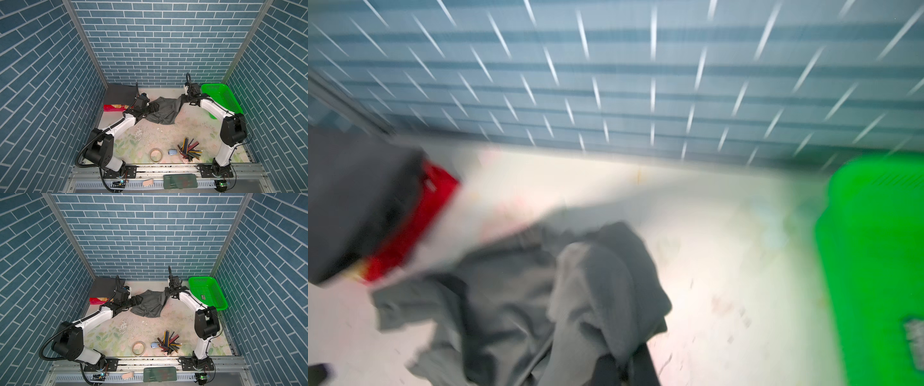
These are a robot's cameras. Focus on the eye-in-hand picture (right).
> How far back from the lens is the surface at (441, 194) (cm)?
It's roughly 42.0 centimetres from the lens.
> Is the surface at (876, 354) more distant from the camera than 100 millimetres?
Yes.
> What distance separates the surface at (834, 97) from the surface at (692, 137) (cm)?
It's about 18.9 centimetres.
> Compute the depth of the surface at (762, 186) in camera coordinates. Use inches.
It's roughly 14.8 inches from the lens.
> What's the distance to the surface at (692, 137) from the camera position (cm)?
Roughly 39.9 centimetres from the viewpoint.
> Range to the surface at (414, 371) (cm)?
About 30.2 centimetres from the camera.
